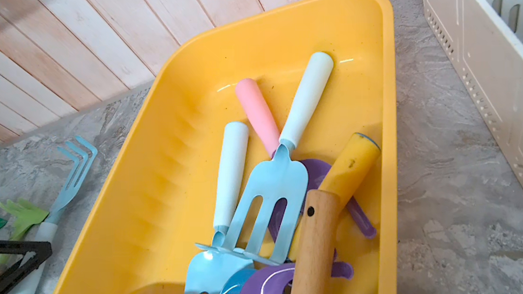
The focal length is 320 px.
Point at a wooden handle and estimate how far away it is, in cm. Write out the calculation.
Pixel: (321, 207)
Edges: (295, 262), (331, 267)
Span in the image = sqrt((331 - 295)**2 + (267 - 262)**2) = 36 px
Real span ~ 2.3 cm
Depth = focal length * real span / span in the image = 320 * 2.3 / 36 = 20.4 cm
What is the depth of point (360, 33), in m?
0.295
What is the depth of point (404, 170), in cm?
24.7
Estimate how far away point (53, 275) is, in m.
0.368
